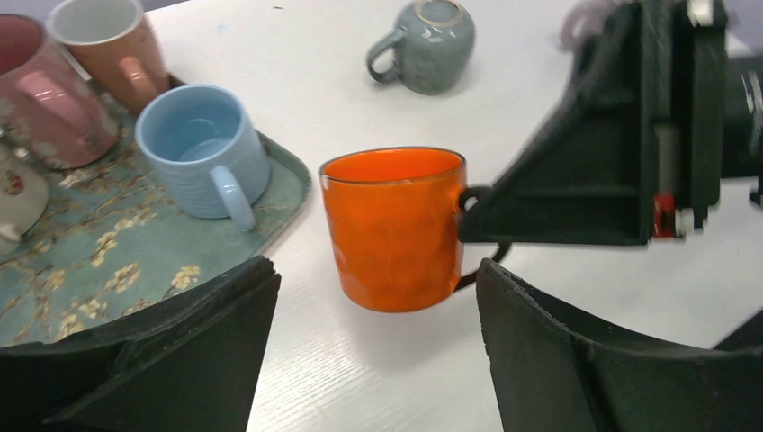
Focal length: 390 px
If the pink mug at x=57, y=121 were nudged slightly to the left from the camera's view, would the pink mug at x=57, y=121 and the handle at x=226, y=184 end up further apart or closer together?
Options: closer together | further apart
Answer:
further apart
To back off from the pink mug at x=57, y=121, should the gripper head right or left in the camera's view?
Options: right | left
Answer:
right
